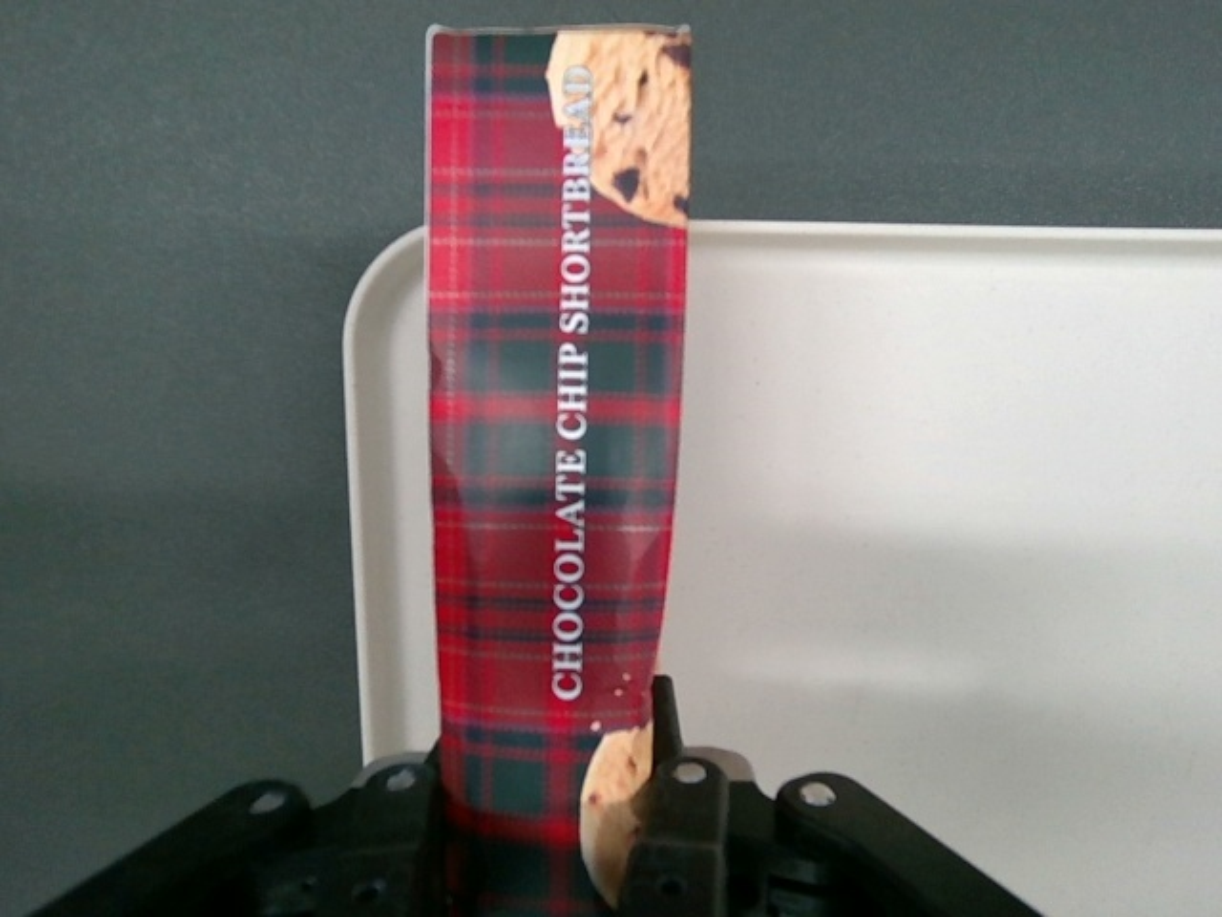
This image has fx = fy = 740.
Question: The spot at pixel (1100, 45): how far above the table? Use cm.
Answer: Its height is 0.0 cm.

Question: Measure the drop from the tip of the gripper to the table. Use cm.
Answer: I'd estimate 5.8 cm.

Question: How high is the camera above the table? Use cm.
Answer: It's 21.2 cm up.

